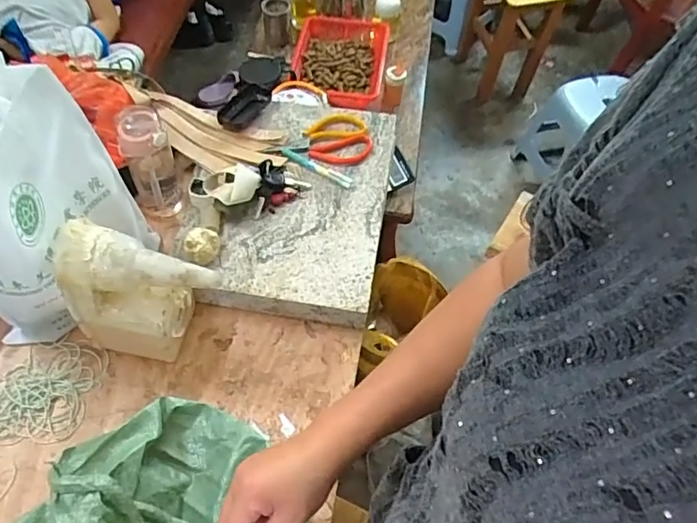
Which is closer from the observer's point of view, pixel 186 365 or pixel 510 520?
pixel 510 520

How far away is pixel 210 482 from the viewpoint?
590mm

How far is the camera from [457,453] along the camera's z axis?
22.0 centimetres

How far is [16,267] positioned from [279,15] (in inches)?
46.94

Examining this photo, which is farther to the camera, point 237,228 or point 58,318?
point 237,228

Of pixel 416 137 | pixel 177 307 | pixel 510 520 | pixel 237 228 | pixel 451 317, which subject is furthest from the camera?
pixel 416 137

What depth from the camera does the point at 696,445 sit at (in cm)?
16.8

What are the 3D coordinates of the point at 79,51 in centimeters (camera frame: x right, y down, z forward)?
(-82.7, -64.3, 155.4)

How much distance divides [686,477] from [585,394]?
0.125ft

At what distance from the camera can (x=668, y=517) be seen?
0.164 meters

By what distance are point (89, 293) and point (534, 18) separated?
75.10 inches

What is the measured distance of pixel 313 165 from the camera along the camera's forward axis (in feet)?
2.792

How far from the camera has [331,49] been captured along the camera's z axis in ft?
4.716

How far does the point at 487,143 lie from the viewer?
2.088m

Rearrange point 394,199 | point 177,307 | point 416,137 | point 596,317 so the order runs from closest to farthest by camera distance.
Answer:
point 596,317 < point 177,307 < point 394,199 < point 416,137

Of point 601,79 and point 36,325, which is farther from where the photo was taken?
point 601,79

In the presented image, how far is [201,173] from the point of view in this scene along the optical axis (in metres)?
0.816

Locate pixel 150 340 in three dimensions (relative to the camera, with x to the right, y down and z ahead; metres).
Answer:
(-0.258, 0.103, 0.641)

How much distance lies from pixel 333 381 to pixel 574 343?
1.745ft

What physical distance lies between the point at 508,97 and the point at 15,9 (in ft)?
5.595

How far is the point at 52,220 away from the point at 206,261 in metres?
0.207

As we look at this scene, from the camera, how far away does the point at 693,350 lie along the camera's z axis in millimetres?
184

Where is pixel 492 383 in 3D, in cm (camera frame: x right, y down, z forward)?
(5.8, 5.1, 21.7)
